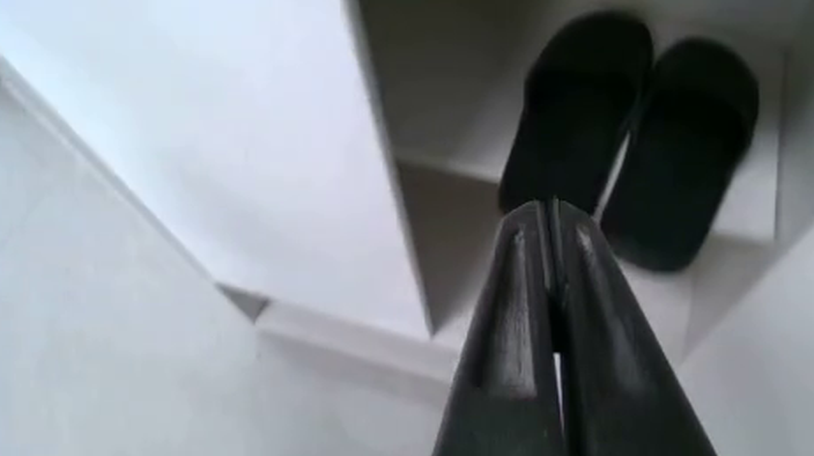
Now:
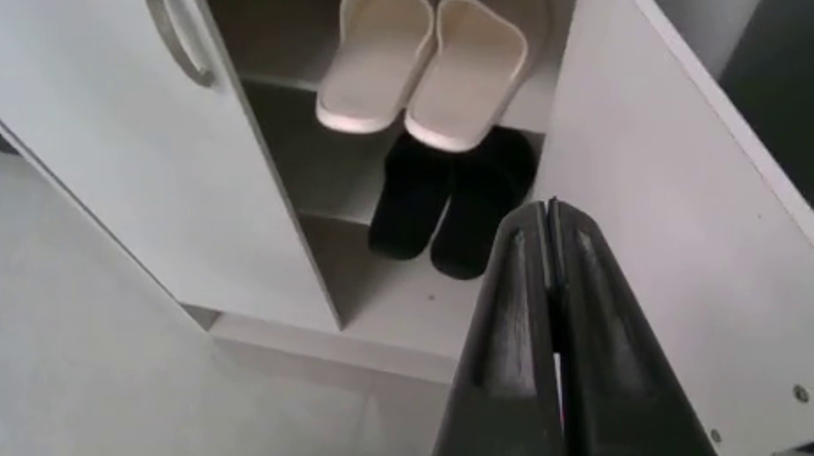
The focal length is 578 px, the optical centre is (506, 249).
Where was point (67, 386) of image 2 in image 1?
[78, 379]
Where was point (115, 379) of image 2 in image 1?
[135, 373]
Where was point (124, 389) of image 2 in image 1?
[145, 387]
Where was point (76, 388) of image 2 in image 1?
[88, 382]
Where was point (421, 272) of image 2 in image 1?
hidden
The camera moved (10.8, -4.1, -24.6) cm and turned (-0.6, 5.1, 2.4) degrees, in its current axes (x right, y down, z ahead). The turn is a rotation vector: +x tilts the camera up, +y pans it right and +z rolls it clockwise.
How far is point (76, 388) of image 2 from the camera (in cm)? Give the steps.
In image 1: (88, 382)
Lens distortion: small
With the camera's turn undone = (88, 382) rotated by (0.6, -5.1, -2.4) degrees = (12, 405)
Disparity in x = 12 − 76 = -64 px
Pixels from centre = 12 − 506 = -494 px
Depth = (focal length × move right − pixels from centre × move ahead) / disparity = (578 × 10.8 − (-494) × (-24.6)) / (-64) = (6242.4 − 12152.4) / (-64) = -5910 / (-64) = 92.3 cm
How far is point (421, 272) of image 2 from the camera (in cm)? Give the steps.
In image 1: hidden, so can't triangulate
Depth by eye ≈ 93.8 cm
